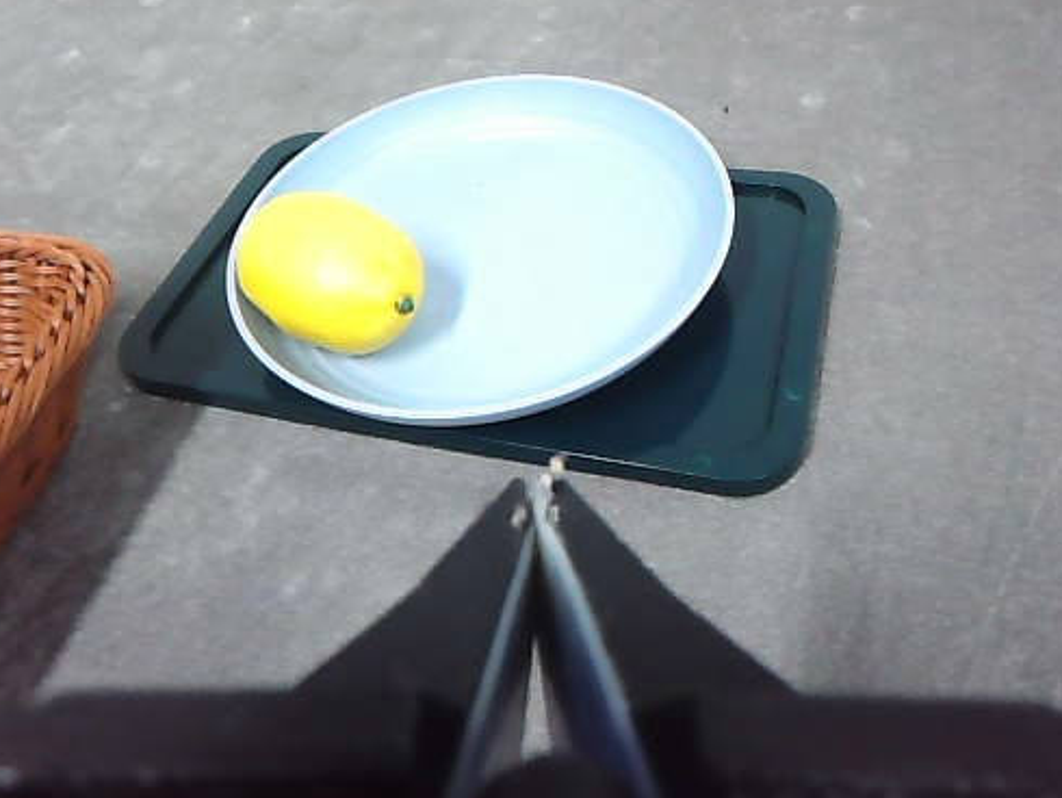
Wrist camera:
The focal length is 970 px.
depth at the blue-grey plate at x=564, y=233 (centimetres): 40.4
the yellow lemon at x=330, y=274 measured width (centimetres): 7.0
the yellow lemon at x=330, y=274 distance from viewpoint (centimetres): 33.9
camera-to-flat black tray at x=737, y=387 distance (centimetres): 34.6
